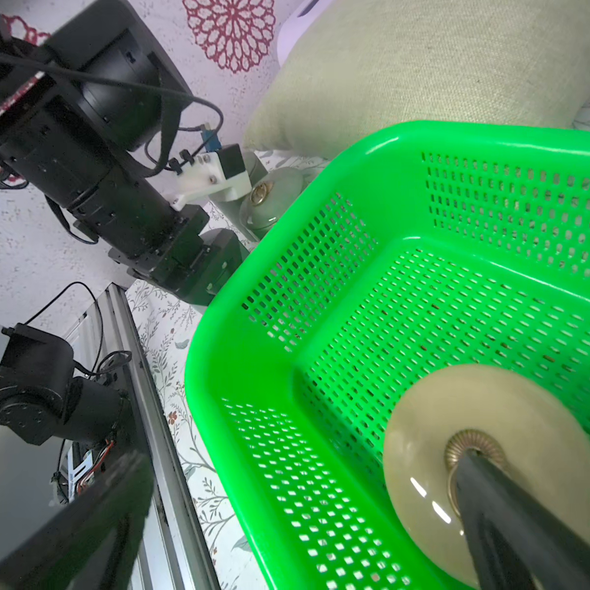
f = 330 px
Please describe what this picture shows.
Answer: A wrist-mounted camera looks down at a green perforated plastic basket with a glossy beige round object in it, with black robotic arms to the left and a beige cushion behind.
Determine how far the end effector tips are from the green basket at column 499, row 286. [cm]
Answer: 23.1 cm.
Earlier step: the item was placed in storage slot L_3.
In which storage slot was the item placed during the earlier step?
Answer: L_3
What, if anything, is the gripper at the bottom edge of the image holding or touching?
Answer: A shiny beige lid with a knob
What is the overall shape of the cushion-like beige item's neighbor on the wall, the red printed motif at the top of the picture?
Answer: Round, like a flower
